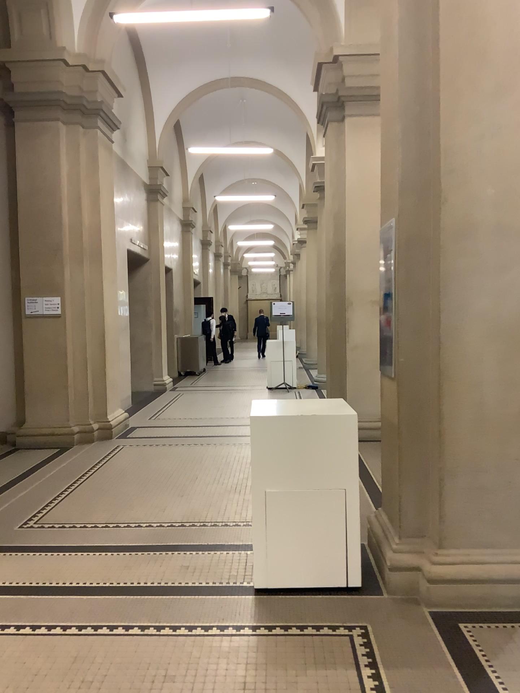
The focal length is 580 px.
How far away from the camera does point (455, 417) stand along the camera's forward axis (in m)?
3.10

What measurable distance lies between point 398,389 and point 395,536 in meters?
0.83

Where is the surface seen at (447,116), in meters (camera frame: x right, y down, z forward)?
(0.98, -1.16, 2.99)

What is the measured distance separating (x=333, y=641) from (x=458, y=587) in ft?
2.52

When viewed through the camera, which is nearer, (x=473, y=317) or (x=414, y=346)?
(x=473, y=317)

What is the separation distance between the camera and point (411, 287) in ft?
10.5

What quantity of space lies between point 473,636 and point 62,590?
219 centimetres

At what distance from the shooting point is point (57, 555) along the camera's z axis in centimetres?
374

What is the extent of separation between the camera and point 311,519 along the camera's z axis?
3.19 meters

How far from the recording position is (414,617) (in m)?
2.90

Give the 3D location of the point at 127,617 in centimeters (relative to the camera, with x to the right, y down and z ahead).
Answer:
(-67, 143, 295)

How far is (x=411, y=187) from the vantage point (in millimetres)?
3135

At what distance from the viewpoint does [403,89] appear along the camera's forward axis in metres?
3.13

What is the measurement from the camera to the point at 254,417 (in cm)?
329

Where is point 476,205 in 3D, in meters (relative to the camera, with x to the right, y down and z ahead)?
(1.14, -0.69, 3.00)

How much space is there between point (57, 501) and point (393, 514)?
2.84 m

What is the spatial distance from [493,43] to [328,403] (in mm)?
2094

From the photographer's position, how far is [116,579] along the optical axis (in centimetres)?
337

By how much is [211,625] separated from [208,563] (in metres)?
0.70
